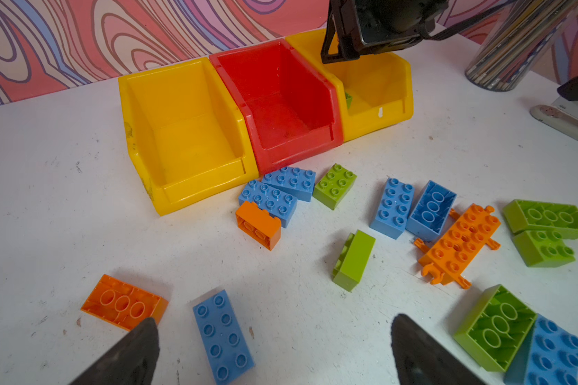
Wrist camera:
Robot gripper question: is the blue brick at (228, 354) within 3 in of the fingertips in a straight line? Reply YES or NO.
NO
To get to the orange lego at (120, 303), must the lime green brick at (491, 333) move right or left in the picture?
left
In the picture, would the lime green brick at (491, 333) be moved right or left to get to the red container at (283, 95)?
left
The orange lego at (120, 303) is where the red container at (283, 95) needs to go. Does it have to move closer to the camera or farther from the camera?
closer
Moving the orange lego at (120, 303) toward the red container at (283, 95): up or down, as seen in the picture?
up
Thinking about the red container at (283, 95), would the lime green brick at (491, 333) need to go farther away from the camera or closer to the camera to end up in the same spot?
farther
